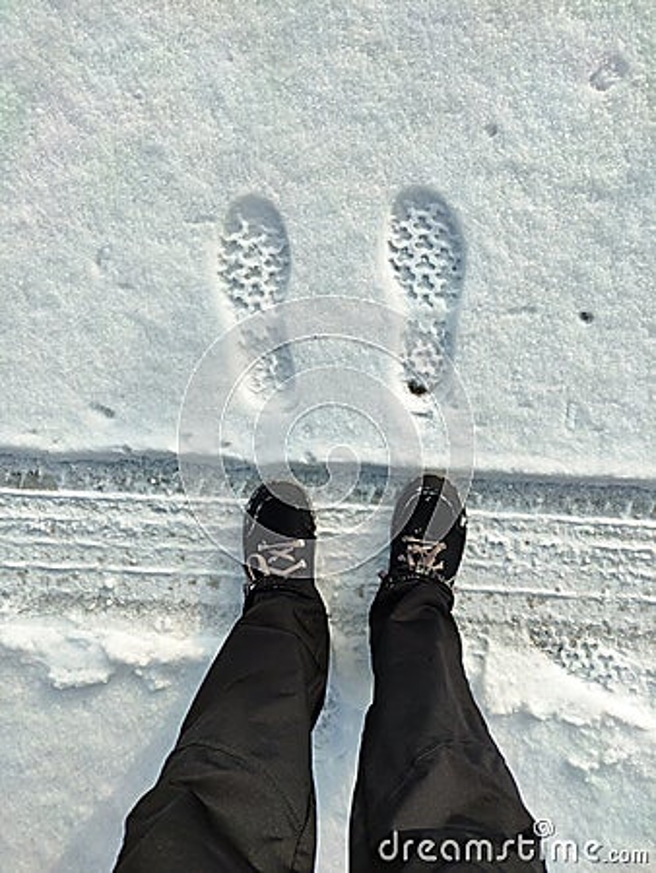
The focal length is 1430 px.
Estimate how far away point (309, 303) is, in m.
2.009
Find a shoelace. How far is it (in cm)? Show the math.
Pixel: (276, 559)
Endpoints: (247, 565), (303, 557)
Apparent size = √((303 - 247)² + (565 - 557)²) = 57 px
Actual size ≈ 8.0 cm
Distance = focal length × actual size / apparent size = 1430 × 8.0 / 57 = 200.7 cm
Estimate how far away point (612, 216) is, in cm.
197.8
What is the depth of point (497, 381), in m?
2.001
